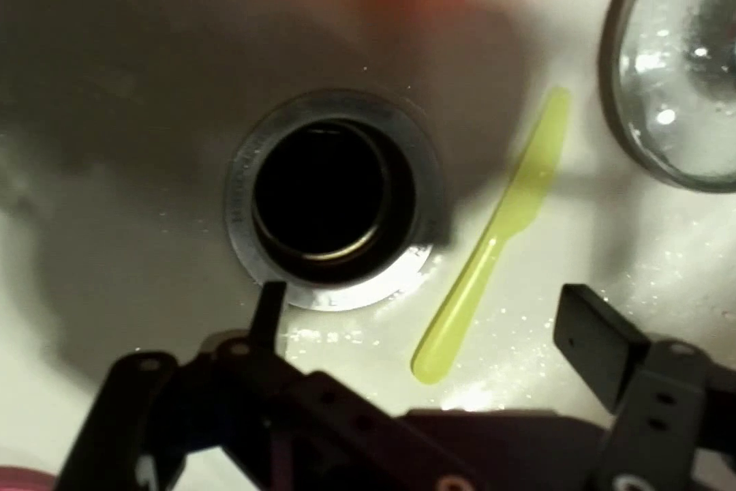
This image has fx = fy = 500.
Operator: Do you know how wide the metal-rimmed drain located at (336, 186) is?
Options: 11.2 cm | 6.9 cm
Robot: 11.2 cm
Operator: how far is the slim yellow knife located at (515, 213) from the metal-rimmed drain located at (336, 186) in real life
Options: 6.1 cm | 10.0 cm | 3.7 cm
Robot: 10.0 cm
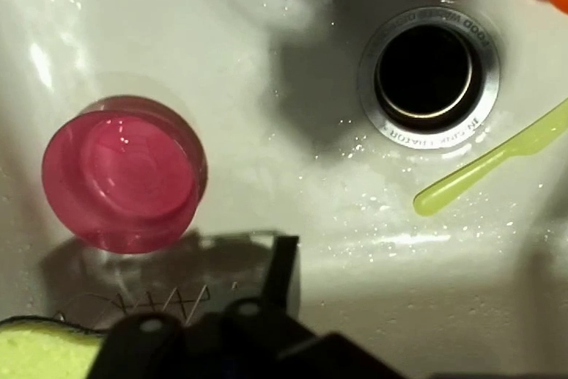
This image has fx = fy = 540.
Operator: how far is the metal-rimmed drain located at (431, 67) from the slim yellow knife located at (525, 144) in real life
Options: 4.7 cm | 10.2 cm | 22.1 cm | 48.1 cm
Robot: 10.2 cm
